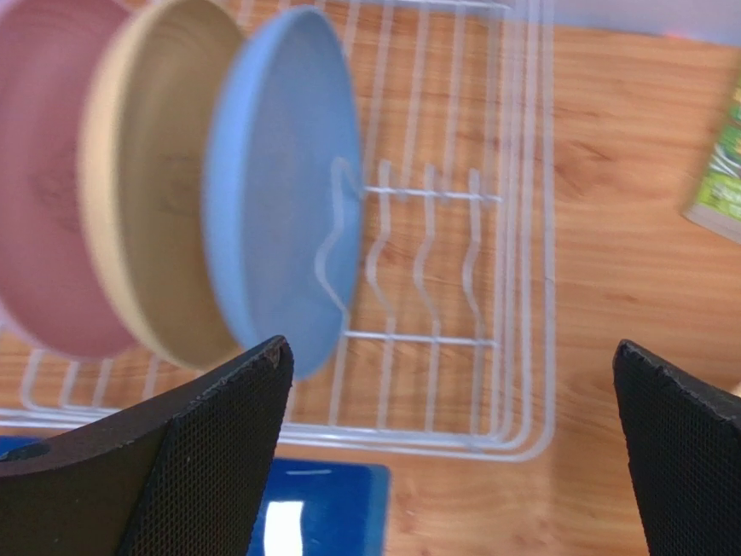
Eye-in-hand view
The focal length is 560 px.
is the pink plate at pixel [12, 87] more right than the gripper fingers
No

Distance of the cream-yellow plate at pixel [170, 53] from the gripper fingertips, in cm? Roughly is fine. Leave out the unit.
24

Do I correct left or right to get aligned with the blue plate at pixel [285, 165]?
left

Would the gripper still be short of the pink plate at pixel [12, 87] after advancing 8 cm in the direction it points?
Yes

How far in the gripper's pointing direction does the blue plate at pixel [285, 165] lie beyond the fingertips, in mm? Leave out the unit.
155

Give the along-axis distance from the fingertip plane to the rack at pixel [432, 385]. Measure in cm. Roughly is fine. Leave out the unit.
11

